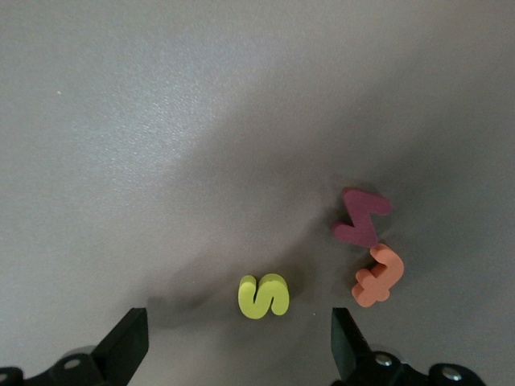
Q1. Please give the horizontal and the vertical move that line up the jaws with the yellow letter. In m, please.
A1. Right 0.008 metres, up 0.012 metres

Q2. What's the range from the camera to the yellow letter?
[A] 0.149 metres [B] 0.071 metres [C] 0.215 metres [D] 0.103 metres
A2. A

